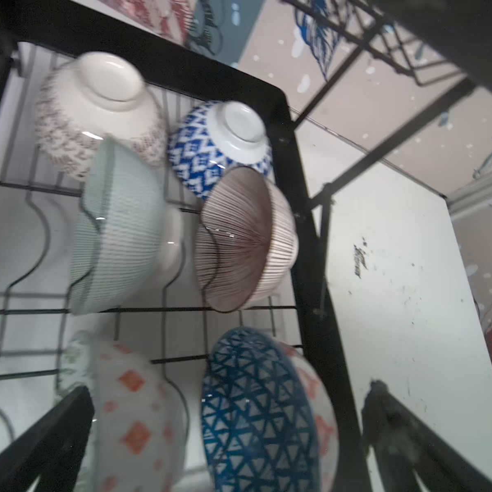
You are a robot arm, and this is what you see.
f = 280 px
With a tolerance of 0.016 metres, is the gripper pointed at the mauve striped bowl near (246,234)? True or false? False.
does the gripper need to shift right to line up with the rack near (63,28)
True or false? False.
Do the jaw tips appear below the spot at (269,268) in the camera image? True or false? True.
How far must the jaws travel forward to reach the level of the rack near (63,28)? About 0.251 metres.
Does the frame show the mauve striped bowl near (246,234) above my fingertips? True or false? True.
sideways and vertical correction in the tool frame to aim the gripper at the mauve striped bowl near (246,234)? 0.019 metres to the right / 0.029 metres down.
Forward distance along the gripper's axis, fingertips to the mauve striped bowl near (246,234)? About 0.184 metres.
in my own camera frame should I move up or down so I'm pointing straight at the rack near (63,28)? Up.
